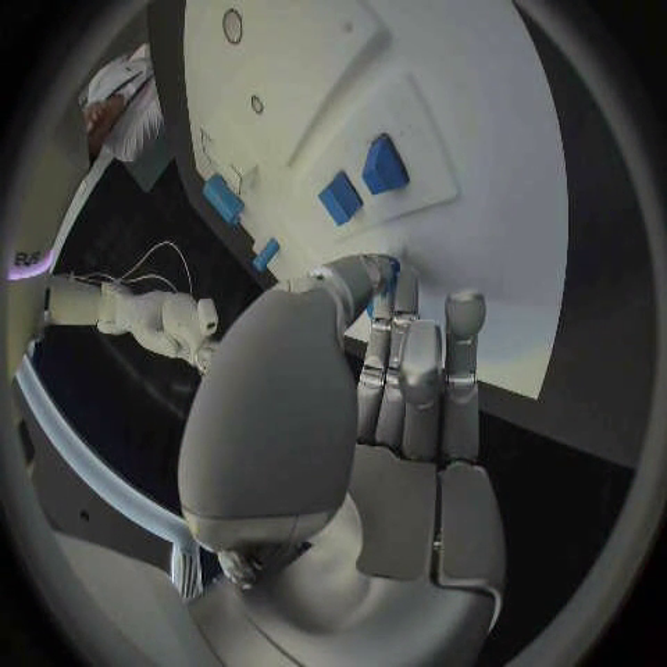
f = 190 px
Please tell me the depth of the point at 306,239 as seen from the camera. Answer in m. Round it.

0.19 m

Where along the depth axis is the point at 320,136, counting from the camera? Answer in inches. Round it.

4 in

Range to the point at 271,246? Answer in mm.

213 mm

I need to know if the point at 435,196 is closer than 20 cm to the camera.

Yes

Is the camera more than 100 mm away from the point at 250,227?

Yes

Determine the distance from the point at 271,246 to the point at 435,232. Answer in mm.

184 mm

